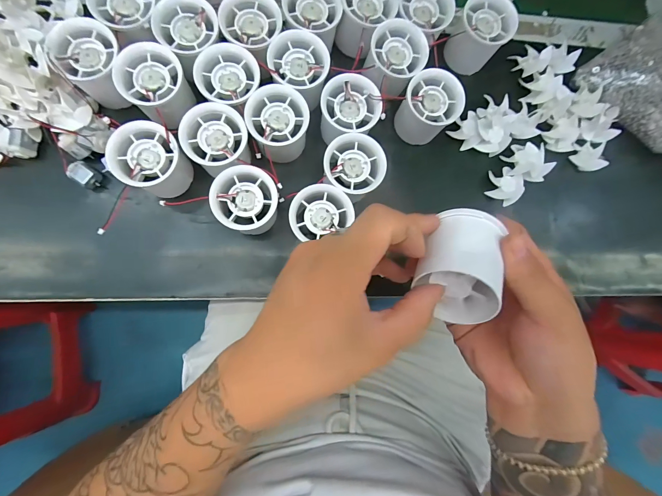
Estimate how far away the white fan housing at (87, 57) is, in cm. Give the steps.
Opposite edges: (55, 24), (131, 105)
True size ≈ 10.3 cm
Size in pixels = √((131 − 55)² + (105 − 24)²) = 111 px
Focal length ≈ 310 px
Distance from the camera = focal length × true size ÷ size in pixels = 310 × 10.3 ÷ 111 = 28.8 cm
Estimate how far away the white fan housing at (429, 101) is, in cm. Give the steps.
Opposite edges: (395, 131), (458, 79)
True size ≈ 8.3 cm
Size in pixels = √((458 − 395)² + (131 − 79)²) = 82 px
Distance from the camera = focal length × true size ÷ size in pixels = 310 × 8.3 ÷ 82 = 31.4 cm
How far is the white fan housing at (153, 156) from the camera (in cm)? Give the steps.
Opposite edges: (105, 163), (191, 163)
True size ≈ 8.1 cm
Size in pixels = 191 − 105 = 86 px
Distance from the camera = focal length × true size ÷ size in pixels = 310 × 8.1 ÷ 86 = 29.2 cm
